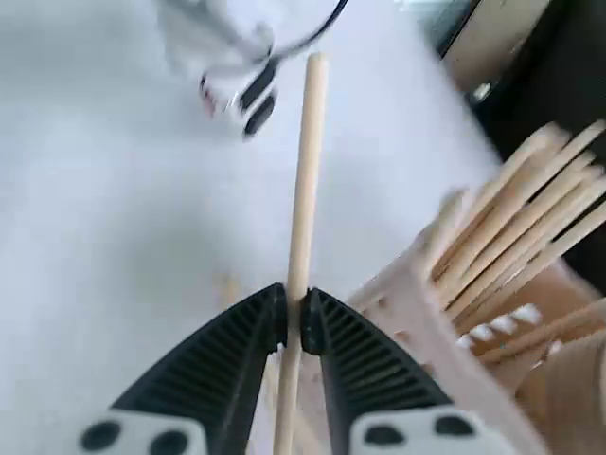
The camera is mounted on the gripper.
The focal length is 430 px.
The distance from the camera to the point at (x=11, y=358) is 23.0 cm.
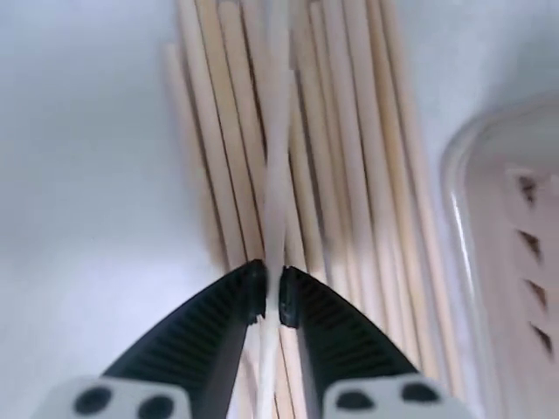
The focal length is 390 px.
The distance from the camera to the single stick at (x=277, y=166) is 13.0 cm.
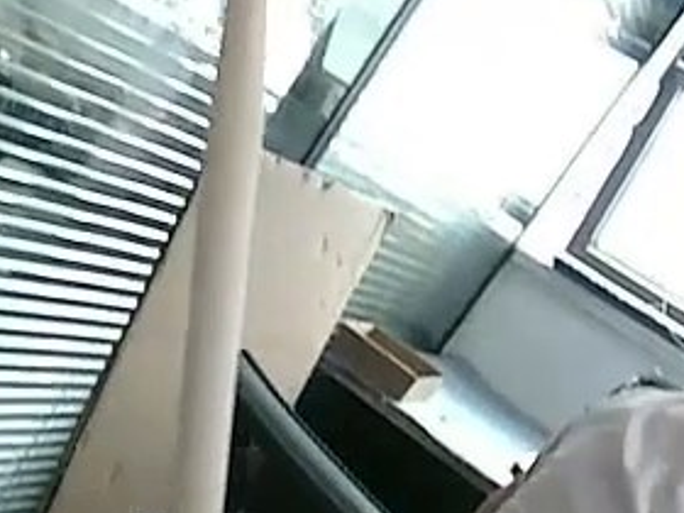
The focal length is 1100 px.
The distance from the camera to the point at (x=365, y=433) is 169.6 cm.
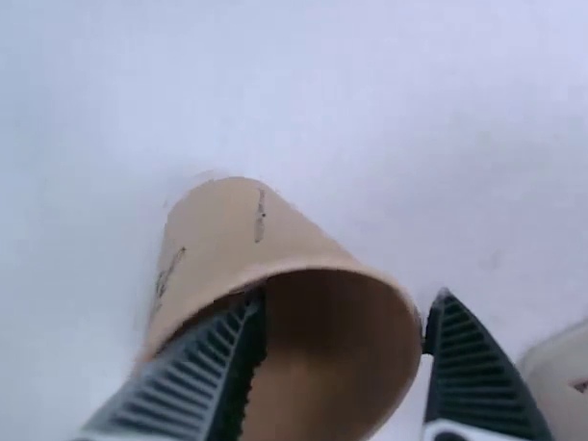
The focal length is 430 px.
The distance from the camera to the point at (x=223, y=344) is 10.7 cm.
